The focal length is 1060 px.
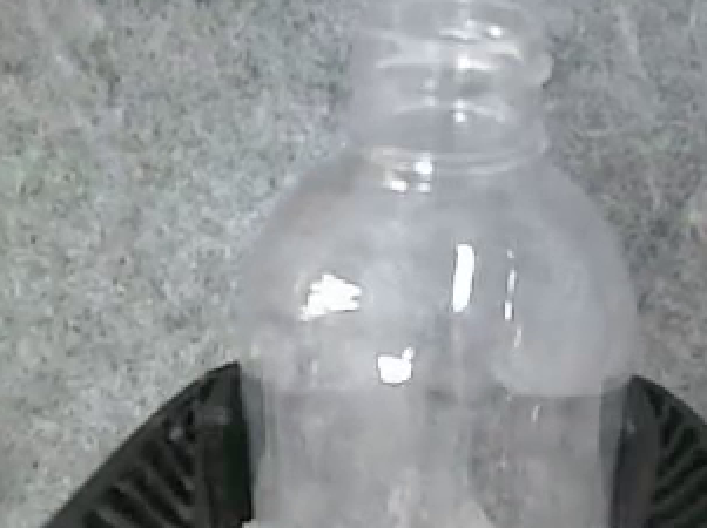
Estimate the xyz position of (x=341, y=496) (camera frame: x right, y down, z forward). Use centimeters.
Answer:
(-0.1, 3.1, 14.3)

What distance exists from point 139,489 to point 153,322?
8.0cm

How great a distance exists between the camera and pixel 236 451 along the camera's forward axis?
0.126m

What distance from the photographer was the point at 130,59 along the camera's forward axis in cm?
19.5

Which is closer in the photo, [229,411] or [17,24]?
[229,411]

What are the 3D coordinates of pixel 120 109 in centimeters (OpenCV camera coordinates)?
(-4.1, -2.8, 19.4)

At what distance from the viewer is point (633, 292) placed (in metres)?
0.182

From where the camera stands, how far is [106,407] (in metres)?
0.189

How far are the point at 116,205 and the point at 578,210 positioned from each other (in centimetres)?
8.1

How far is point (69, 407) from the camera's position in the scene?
0.189 meters

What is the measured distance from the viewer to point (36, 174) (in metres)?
0.194

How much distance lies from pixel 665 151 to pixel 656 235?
1.6 centimetres

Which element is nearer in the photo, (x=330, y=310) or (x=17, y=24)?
(x=330, y=310)

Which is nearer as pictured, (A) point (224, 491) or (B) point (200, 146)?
(A) point (224, 491)

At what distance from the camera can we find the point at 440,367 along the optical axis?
0.142 meters

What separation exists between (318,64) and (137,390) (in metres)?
0.066

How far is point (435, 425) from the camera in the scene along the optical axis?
14.2 cm
